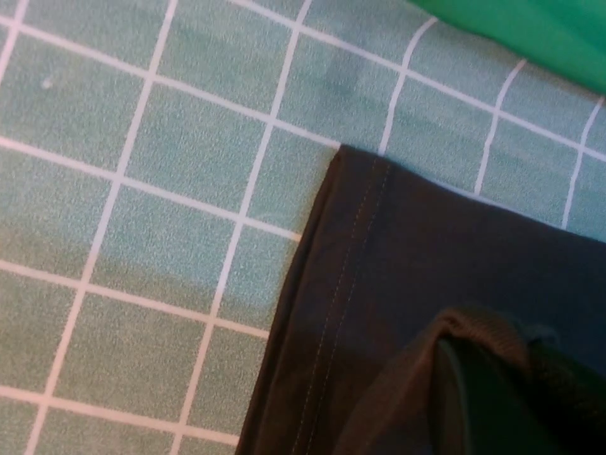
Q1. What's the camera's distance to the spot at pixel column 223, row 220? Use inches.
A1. 8.2 in

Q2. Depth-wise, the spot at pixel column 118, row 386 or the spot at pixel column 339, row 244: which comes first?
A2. the spot at pixel column 118, row 386

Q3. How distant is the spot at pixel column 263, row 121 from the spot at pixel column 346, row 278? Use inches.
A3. 2.7 in

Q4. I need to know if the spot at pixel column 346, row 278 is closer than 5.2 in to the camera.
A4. no

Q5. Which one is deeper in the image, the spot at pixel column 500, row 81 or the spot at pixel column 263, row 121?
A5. the spot at pixel column 500, row 81

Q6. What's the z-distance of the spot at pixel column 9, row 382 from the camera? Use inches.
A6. 7.2 in

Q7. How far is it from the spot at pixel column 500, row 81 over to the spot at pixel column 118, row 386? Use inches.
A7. 7.8 in

